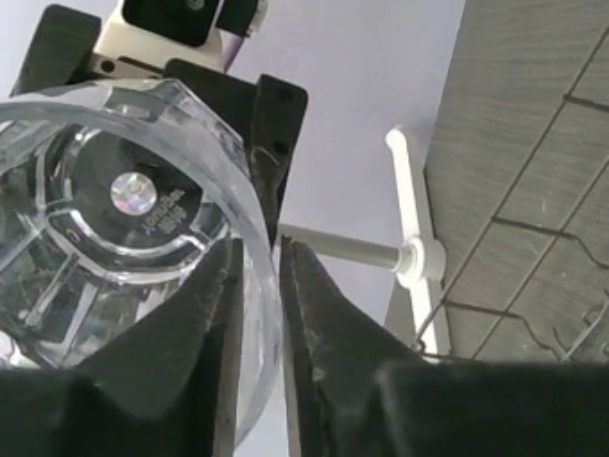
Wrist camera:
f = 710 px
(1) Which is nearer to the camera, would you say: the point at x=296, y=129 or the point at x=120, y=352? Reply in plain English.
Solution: That's the point at x=120, y=352.
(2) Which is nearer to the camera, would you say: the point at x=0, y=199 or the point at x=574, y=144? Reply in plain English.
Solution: That's the point at x=0, y=199.
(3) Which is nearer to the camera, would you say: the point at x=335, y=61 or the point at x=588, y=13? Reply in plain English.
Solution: That's the point at x=588, y=13.
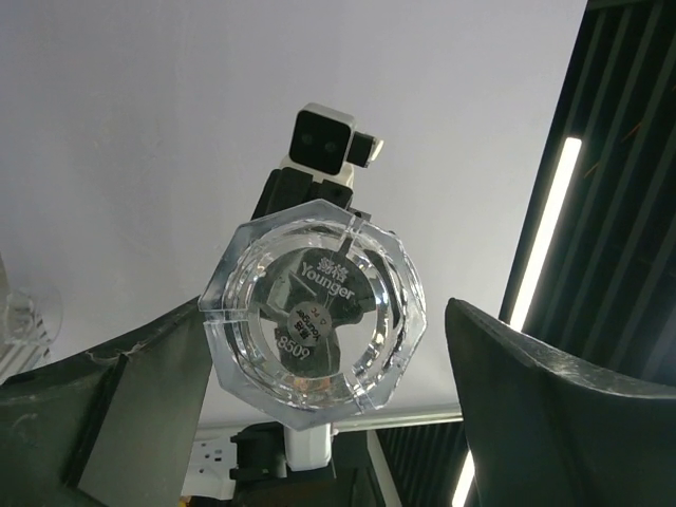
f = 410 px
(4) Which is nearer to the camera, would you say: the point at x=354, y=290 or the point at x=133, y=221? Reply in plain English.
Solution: That's the point at x=354, y=290.
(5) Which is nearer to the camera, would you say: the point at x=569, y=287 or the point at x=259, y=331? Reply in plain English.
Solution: That's the point at x=259, y=331.
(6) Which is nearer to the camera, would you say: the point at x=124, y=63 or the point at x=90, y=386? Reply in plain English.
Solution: That's the point at x=90, y=386.
